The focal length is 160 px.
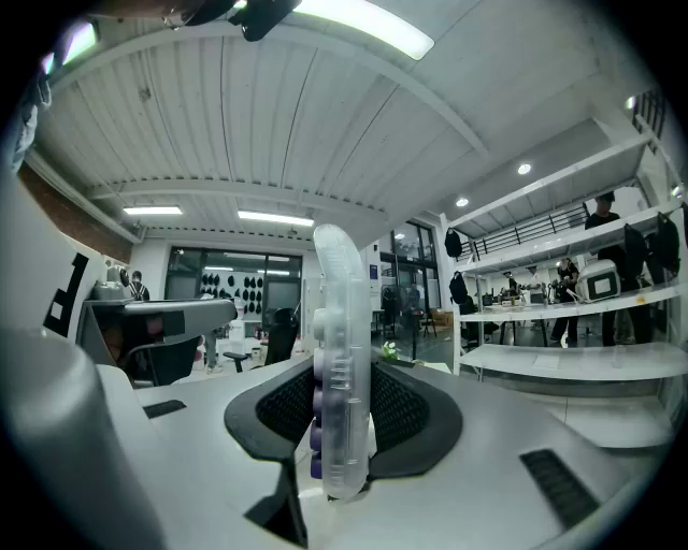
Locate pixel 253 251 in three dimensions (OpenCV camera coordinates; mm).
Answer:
(-2388, -676, 3851)

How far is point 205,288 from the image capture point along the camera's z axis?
3.228 metres

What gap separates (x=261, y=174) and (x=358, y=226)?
2.179 m

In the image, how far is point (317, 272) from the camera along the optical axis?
13.807ft

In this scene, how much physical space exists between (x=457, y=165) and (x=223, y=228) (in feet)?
14.887

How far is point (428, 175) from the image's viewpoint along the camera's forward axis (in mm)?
1907

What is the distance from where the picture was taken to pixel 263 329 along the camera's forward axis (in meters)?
3.623

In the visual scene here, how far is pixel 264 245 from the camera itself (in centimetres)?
375.3

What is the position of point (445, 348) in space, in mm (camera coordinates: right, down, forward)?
(1933, 1364, 2691)

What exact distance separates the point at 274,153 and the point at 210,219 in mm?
2340

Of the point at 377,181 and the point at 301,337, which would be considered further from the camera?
the point at 301,337

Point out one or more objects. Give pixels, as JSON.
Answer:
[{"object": "calculator", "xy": [342, 353]}]

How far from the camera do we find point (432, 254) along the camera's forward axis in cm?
682.8

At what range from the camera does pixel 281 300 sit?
3.917 m

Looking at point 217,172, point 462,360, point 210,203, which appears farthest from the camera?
point 210,203

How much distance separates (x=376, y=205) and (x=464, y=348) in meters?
2.889

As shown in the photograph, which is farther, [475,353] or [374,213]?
[374,213]

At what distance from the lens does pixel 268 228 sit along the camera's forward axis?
3.357 m
